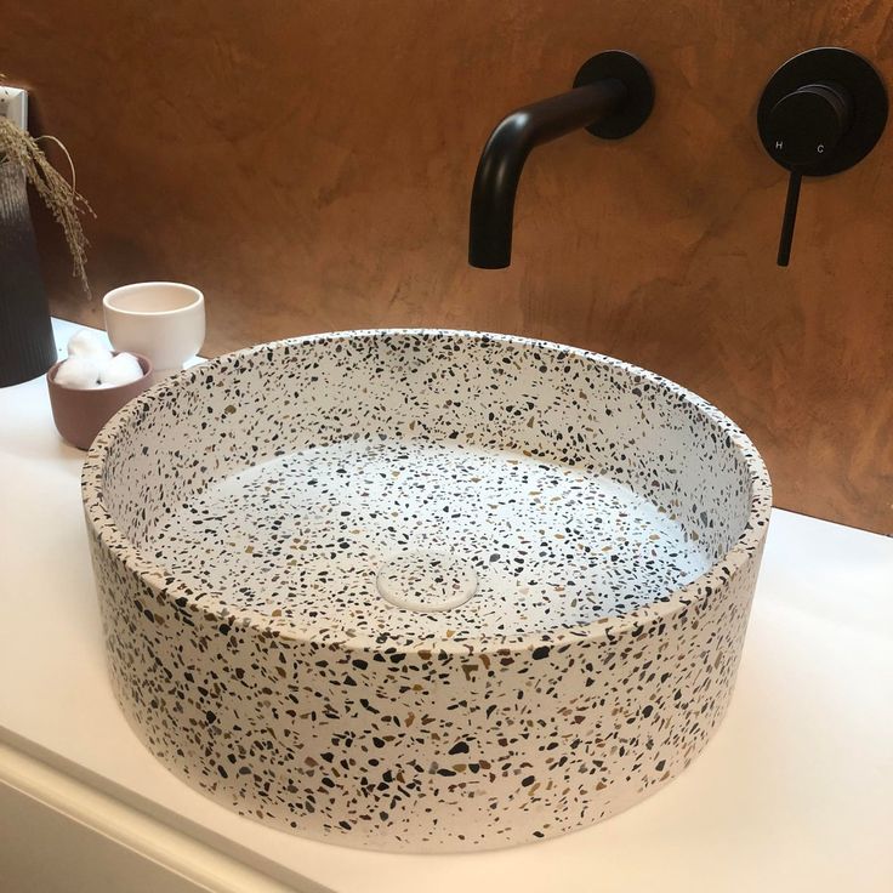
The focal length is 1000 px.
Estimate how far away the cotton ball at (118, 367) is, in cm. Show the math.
Opposite edges: (99, 371), (144, 371)
Physical size ≈ 4.5 cm
Apparent size = 144 − 99 = 45 px
Depth = focal length × physical size / apparent size = 1000 × 4.5 / 45 = 100.0 cm
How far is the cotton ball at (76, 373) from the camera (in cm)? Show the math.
Opposite edges: (54, 373), (99, 373)
Physical size ≈ 4.5 cm
Apparent size = 99 − 54 = 45 px
Depth = focal length × physical size / apparent size = 1000 × 4.5 / 45 = 100.0 cm
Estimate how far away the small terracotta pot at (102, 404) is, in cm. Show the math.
Opposite edges: (46, 381), (152, 381)
Physical size ≈ 10.4 cm
Apparent size = 152 − 46 = 106 px
Depth = focal length × physical size / apparent size = 1000 × 10.4 / 106 = 98.1 cm
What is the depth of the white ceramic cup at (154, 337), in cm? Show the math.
Opposite edges: (105, 329), (206, 329)
Physical size ≈ 10.7 cm
Apparent size = 206 − 105 = 101 px
Depth = focal length × physical size / apparent size = 1000 × 10.7 / 101 = 105.9 cm
